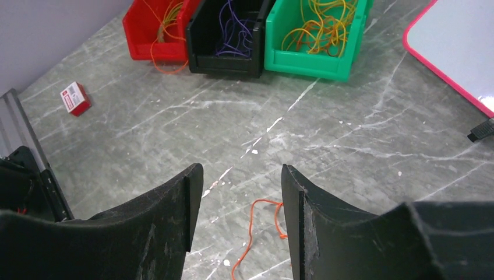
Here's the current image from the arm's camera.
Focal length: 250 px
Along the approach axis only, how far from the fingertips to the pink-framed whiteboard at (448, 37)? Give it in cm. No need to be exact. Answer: 21
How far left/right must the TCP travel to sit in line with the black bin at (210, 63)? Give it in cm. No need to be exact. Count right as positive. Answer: -6
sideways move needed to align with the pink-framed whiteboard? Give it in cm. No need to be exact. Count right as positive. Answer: +25
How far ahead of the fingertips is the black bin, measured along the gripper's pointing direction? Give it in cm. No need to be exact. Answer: 26
